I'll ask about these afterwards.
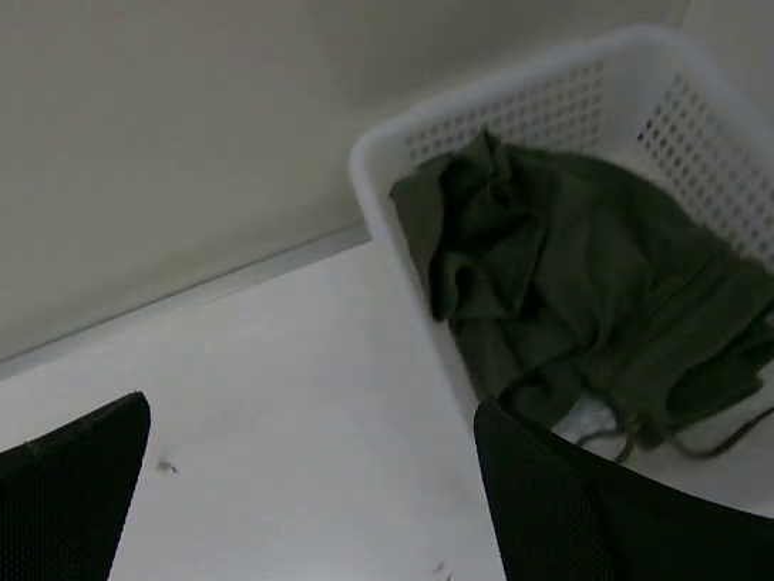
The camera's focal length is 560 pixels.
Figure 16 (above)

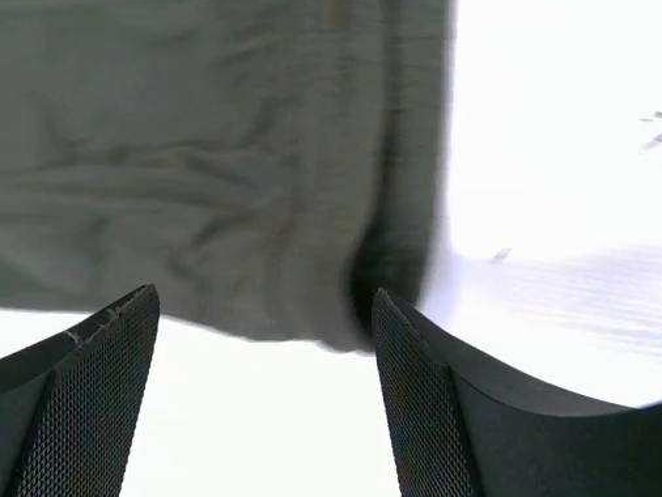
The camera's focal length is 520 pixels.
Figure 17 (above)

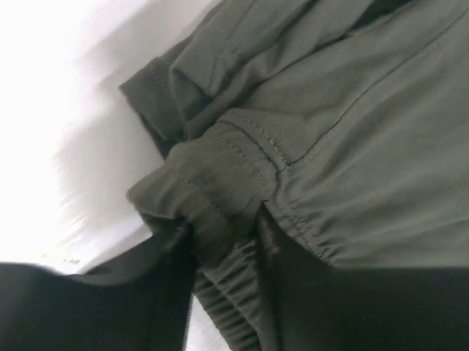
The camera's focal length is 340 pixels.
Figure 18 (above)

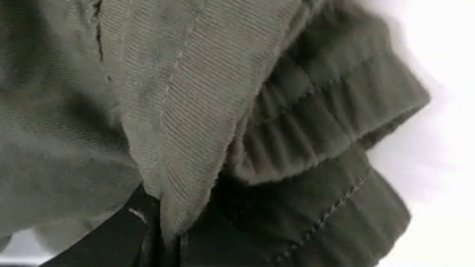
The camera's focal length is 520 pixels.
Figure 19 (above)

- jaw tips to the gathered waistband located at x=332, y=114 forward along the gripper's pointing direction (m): 0.012
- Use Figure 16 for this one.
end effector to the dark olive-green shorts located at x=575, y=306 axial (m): 0.167
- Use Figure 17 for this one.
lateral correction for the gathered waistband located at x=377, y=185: right
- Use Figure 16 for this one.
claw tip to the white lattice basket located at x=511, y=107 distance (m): 0.382
